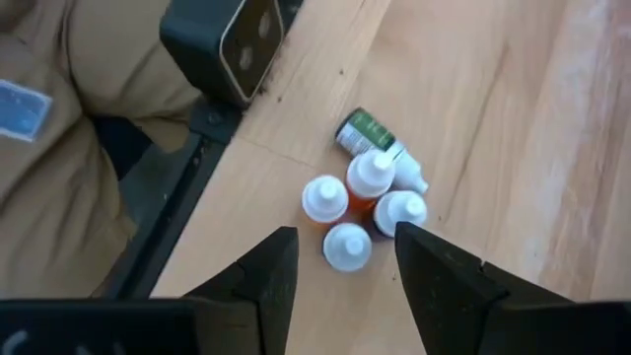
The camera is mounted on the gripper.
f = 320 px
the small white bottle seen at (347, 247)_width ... 17 millimeters
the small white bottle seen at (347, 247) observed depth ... 112 millimeters
